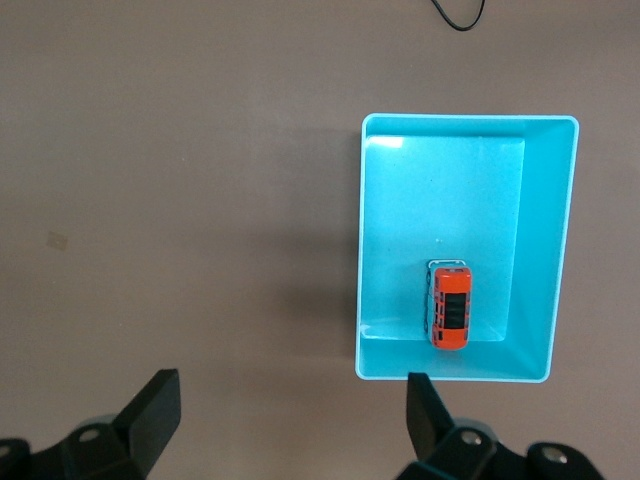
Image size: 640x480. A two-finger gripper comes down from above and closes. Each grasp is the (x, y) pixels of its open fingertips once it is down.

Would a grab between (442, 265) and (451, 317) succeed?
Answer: No

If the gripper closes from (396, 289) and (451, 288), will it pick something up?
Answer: No

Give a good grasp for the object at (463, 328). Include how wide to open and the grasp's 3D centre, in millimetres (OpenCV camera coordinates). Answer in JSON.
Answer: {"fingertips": [[420, 305], [472, 301]], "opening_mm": 72, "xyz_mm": [173, 87, 539]}

